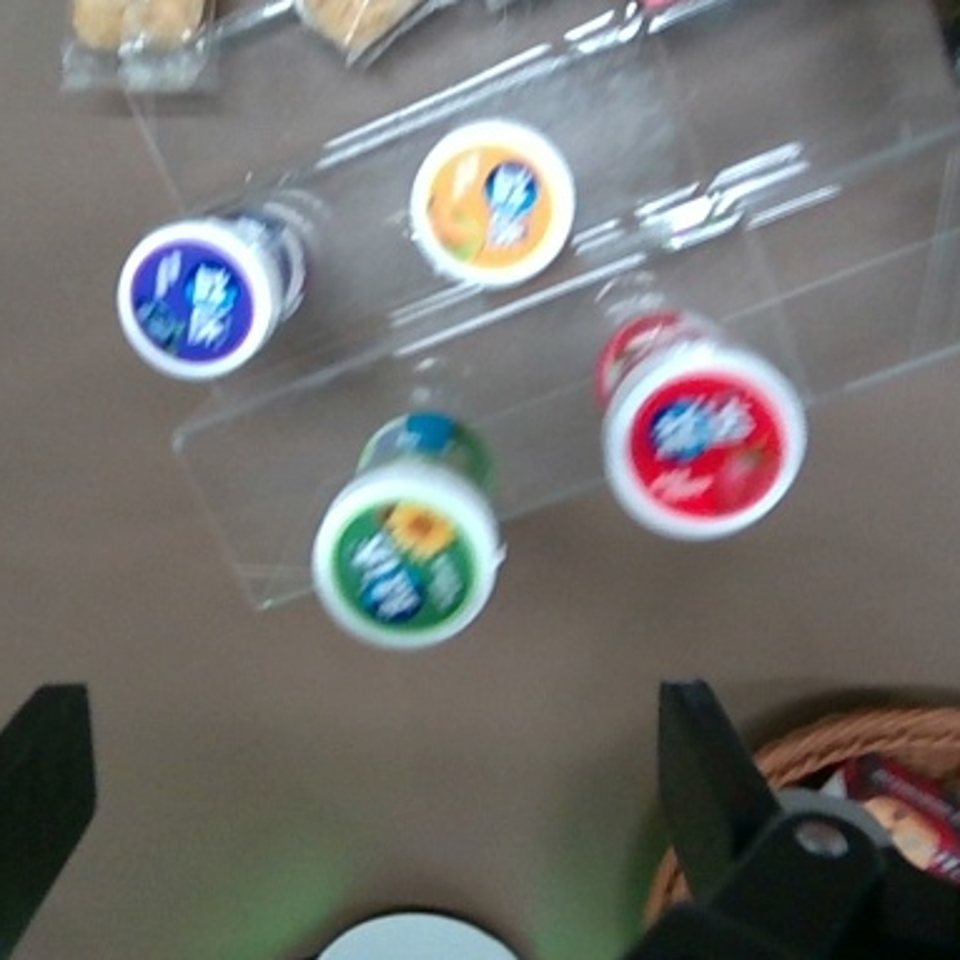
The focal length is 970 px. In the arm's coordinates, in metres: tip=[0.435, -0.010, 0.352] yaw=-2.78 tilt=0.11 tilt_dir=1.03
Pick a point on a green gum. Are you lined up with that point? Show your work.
Green gum: pixel (412, 552)
Where the gripper would land: (490, 323)
Gap right in the picture ≈ -0.014 m
Gap up in the picture ≈ -0.031 m
Picture right, in the arm's axes = (cos(yaw), sin(yaw)) = (cos(-2.78), sin(-2.78)) = (-0.935, -0.354)
Picture up, in the arm's axes = (-sin(yaw), cos(yaw)) = (0.354, -0.935)
Move = gap right × picture right + gap up × picture up = -0.014 × (-0.935, -0.354) + (-0.031) × (0.354, -0.935) = (0.002, 0.034) m
Goal = tip + move = (0.435, -0.010) + (0.002, 0.034) = (0.437, 0.024) m
Distance to move = √(0.002² + 0.034²) = 0.034 m
Lined up (within 0.02 m)? 0.034 ≥ 0.02, so no
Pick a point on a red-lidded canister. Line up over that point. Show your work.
Red-lidded canister: pixel (703, 442)
Where the gripper would land: (490, 323)
Gap right in the picture ≈ 0.072 m
Gap up in the picture ≈ 0.003 m
Picture right, in the arm's axes = (cos(yaw), sin(yaw)) = (cos(-2.78), sin(-2.78)) = (-0.935, -0.354)
Picture up, in the arm's axes = (-sin(yaw), cos(yaw)) = (0.354, -0.935)
Move = gap right × picture right + gap up × picture up = 0.072 × (-0.935, -0.354) + 0.003 × (0.354, -0.935) = (-0.066, -0.028) m
Goal = tip + move = (0.435, -0.010) + (-0.066, -0.028) = (0.369, -0.038) m
Distance to move = √((-0.066)² + (-0.028)²) = 0.072 m
Lined up before the move (within 0.02 m)? 0.072 ≥ 0.02, so no
